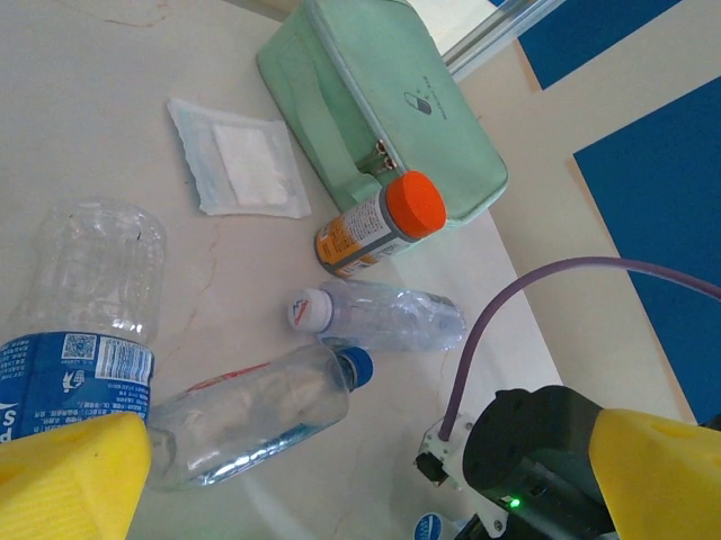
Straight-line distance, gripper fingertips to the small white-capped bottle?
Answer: 26.0 centimeters.
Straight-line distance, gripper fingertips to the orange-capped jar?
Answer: 26.4 centimeters.
